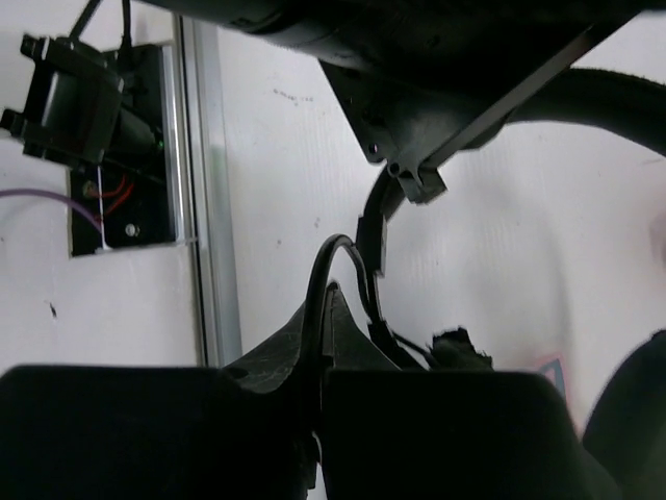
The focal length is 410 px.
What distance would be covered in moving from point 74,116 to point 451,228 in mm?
304

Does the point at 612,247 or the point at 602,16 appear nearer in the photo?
the point at 602,16

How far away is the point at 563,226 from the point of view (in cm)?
35.4

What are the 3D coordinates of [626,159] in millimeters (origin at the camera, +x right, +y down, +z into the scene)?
(246, -75, 349)

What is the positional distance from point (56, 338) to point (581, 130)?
53.5cm

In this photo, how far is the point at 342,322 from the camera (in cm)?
10.9

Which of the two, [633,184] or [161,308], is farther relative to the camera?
[161,308]

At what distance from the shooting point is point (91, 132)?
0.954 ft

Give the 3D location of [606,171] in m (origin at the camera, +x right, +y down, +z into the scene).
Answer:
(0.229, -0.066, 0.351)

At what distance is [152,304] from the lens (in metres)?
0.394

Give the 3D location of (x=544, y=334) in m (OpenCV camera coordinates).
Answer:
(0.176, 0.076, 0.352)

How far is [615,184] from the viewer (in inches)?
13.77

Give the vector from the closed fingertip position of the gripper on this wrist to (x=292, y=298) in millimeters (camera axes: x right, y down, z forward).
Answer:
(-40, 29, 232)

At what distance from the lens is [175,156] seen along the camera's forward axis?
0.395 m

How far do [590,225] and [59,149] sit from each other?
0.418 metres

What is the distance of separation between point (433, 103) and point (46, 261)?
0.448 metres

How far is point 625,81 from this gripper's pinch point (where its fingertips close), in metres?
0.146

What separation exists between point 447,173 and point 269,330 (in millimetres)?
219

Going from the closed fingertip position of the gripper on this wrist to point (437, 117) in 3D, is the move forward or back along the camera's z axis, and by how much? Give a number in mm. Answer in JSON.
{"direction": "back", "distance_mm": 42}

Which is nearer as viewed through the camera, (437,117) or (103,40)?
(437,117)

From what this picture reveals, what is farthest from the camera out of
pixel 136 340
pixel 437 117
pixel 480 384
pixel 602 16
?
pixel 136 340

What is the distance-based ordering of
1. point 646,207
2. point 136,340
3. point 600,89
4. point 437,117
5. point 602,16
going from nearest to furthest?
point 602,16
point 437,117
point 600,89
point 646,207
point 136,340

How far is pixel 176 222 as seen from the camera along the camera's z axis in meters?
0.391

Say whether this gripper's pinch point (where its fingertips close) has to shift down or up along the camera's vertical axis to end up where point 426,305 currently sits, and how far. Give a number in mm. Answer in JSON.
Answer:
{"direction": "down", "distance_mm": 33}

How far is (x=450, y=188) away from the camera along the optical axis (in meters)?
0.367

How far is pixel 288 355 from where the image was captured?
8.6 cm

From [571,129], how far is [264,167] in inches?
10.99
